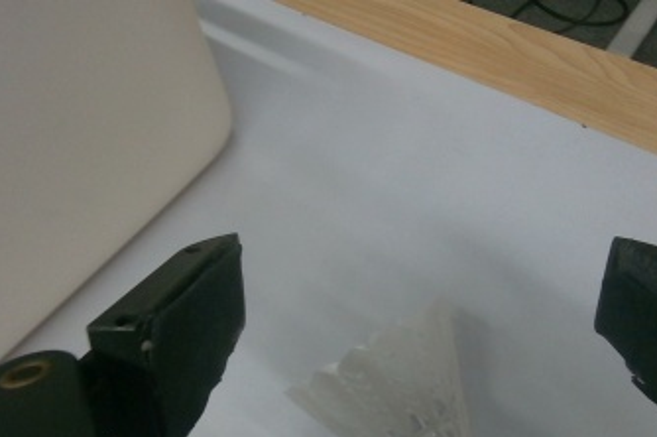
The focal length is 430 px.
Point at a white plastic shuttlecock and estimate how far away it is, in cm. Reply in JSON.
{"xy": [384, 398], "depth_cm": 17.0}
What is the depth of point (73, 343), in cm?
18.6
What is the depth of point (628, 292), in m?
0.082
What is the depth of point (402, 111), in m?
0.249
